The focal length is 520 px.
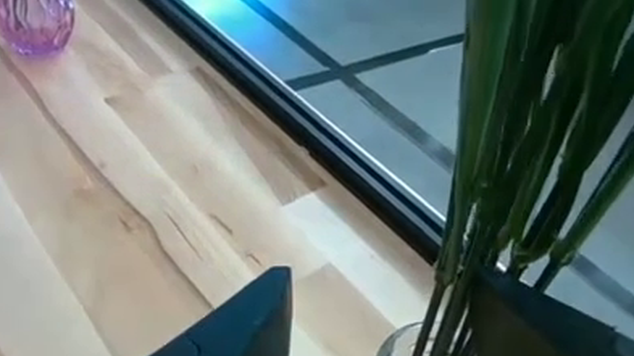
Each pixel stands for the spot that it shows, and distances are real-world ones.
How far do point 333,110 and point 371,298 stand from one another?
163.0 cm

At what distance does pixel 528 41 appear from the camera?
0.08 metres

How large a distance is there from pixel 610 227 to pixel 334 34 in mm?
1359

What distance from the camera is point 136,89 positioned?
0.42 meters

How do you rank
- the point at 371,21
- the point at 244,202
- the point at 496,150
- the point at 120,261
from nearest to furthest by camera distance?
the point at 496,150 < the point at 120,261 < the point at 244,202 < the point at 371,21

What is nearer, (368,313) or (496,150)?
(496,150)

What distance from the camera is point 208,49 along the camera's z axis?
468mm

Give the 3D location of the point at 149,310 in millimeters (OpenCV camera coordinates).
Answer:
(-90, 71, 282)

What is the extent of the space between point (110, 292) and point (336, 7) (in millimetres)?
2394

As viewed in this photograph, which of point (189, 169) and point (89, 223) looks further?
point (189, 169)

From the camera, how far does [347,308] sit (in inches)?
11.77

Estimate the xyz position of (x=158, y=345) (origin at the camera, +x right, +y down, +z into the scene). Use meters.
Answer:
(-0.081, 0.086, 0.268)

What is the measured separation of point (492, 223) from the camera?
98 millimetres

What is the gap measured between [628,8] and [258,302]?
0.07m

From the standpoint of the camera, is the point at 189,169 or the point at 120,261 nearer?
the point at 120,261

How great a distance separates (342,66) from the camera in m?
2.13

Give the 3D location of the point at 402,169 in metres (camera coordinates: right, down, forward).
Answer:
(0.284, -0.026, 1.720)

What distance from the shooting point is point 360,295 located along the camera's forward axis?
30.7 centimetres

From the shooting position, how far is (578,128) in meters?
0.09

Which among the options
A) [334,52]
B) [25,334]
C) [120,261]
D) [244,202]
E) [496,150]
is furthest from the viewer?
[334,52]

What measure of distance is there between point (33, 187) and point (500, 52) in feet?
1.07

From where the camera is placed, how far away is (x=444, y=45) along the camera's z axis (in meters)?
2.41

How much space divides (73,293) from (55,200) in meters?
0.07
